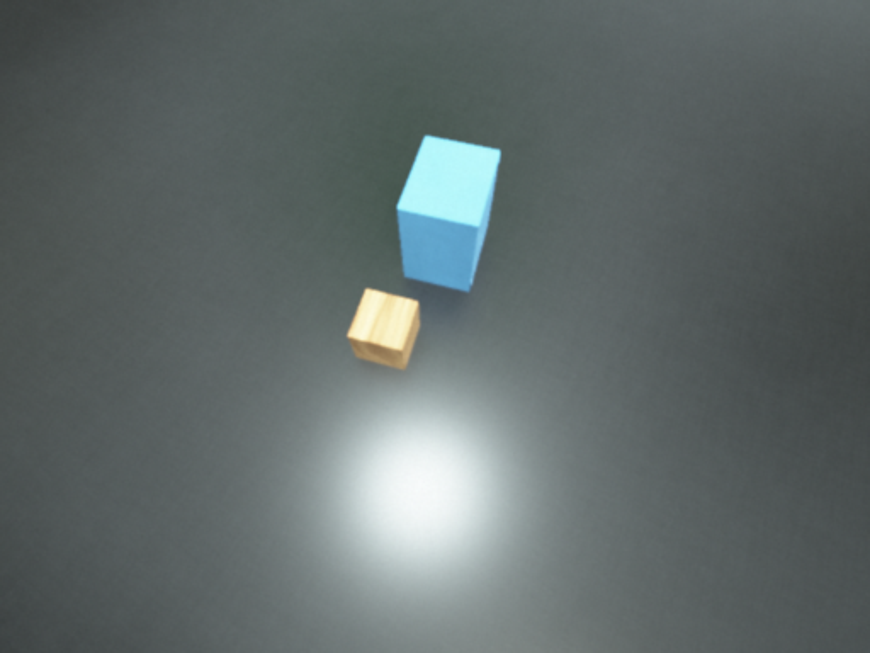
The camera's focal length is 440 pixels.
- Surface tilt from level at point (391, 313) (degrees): 0°
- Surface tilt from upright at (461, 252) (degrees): 0°
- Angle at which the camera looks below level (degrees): 64°
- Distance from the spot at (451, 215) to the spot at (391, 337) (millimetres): 72 mm
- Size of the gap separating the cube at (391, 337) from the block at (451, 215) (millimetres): 32 mm
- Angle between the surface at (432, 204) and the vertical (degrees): 90°
